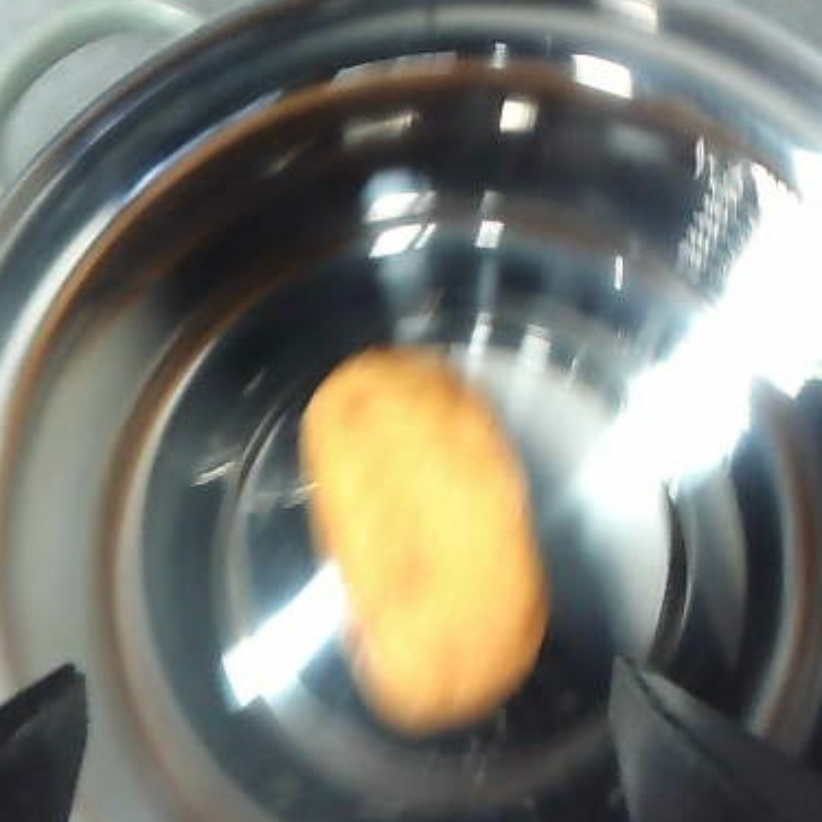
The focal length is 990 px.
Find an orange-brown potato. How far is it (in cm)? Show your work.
Location: (421, 498)
Endpoints: (376, 348), (479, 717)
Size in pixels = sqrt((479 - 376)**2 + (717 - 348)**2) = 383 px
Real size ~ 9.6 cm
Distance = focal length * real size / size in pixels = 990 * 9.6 / 383 = 24.8 cm
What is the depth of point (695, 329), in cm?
25.5
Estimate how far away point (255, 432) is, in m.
0.301
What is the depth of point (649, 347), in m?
0.268
